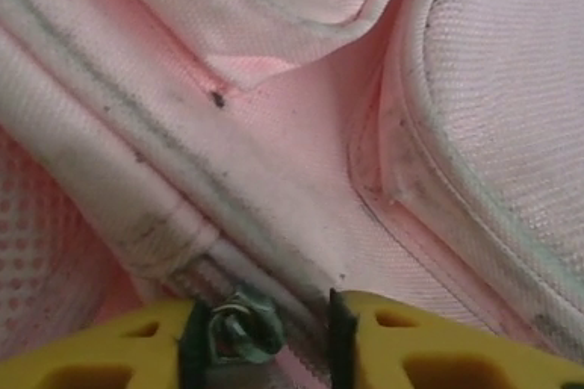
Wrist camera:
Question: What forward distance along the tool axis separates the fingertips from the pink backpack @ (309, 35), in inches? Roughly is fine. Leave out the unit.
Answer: 1

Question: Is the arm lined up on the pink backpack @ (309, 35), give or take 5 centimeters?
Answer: yes

